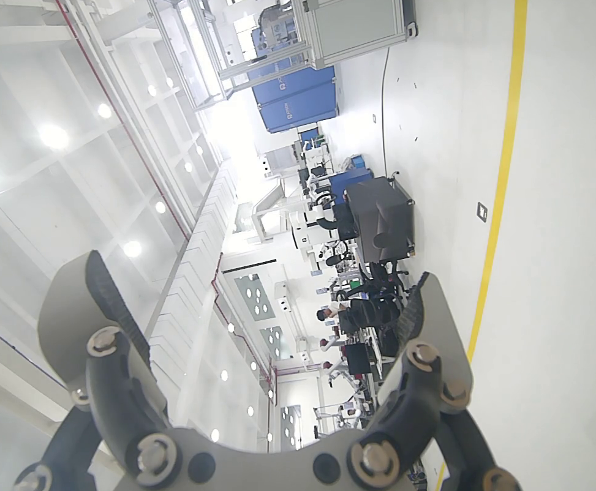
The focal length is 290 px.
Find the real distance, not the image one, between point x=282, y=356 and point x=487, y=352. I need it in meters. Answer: 6.34m
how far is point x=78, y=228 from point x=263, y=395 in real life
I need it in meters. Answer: 5.78m
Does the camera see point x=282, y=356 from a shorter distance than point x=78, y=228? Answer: no
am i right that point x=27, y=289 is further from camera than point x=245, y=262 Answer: no
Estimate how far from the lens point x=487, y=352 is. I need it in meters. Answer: 2.01m
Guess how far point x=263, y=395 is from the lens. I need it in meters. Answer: 7.27m
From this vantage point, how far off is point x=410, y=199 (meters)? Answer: 3.13m
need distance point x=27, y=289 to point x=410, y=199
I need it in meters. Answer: 4.63m
